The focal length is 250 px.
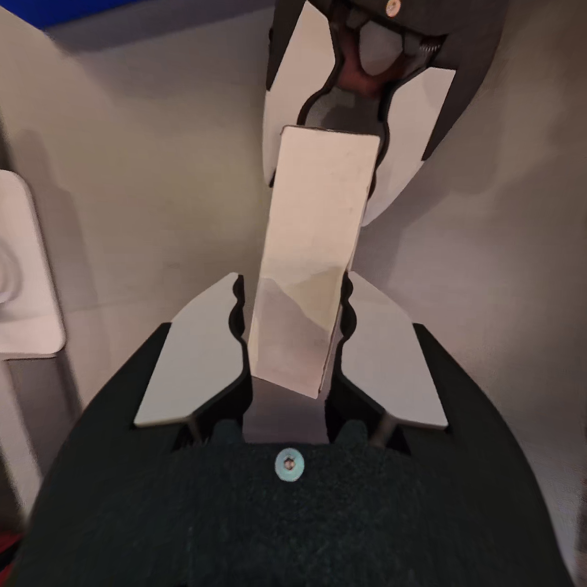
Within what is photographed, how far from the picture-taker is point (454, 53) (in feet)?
0.381

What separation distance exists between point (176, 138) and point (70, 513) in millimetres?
293

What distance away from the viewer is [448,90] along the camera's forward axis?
124 millimetres

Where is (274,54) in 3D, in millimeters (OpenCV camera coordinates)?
(-10, -128, 131)

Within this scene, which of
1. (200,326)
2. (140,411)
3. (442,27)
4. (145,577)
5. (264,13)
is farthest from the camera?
(264,13)

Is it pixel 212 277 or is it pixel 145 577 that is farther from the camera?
pixel 212 277

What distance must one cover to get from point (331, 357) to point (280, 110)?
0.218 meters

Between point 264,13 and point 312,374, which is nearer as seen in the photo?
point 312,374

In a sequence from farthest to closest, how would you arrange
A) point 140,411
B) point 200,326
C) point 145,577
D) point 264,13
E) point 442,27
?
1. point 264,13
2. point 442,27
3. point 200,326
4. point 140,411
5. point 145,577

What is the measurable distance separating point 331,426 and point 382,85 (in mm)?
308

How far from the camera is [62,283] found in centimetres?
30.6

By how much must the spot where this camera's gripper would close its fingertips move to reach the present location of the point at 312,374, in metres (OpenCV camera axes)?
(0.013, 0.060, 0.010)

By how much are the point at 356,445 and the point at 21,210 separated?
0.431 meters

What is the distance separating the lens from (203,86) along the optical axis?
235 millimetres

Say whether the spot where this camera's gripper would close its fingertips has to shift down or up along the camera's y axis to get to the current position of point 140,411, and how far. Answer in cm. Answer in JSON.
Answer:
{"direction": "down", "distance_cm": 4.0}

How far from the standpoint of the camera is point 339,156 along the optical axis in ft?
0.423

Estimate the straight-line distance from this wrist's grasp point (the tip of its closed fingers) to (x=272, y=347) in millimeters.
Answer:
47

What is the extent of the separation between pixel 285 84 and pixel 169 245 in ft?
0.654

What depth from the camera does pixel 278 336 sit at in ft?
0.502

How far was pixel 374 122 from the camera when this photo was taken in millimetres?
217

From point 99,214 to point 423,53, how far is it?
1.069 feet

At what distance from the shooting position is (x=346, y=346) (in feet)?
0.265

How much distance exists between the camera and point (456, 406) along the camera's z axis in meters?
0.064

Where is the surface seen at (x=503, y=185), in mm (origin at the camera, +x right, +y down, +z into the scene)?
(178, -92, 209)

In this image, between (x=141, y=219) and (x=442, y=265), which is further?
(x=141, y=219)

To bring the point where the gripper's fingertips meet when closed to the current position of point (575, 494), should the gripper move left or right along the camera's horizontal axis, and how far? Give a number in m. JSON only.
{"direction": "right", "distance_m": 0.279}

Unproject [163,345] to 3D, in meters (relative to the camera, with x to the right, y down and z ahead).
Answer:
(-0.043, 0.017, 0.081)
